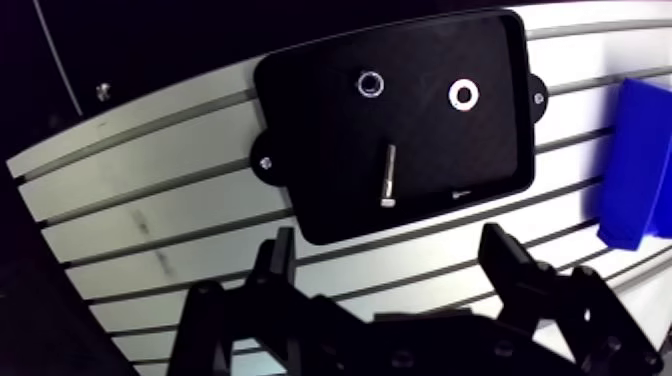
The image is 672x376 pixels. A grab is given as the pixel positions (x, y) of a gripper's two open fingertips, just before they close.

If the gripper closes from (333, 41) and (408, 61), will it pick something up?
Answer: No

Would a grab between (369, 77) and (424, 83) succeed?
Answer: No

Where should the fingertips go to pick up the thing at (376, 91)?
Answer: [[350, 103], [384, 61]]

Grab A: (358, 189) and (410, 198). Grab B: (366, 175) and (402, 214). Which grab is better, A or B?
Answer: A

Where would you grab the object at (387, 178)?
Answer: [[352, 188], [416, 198]]

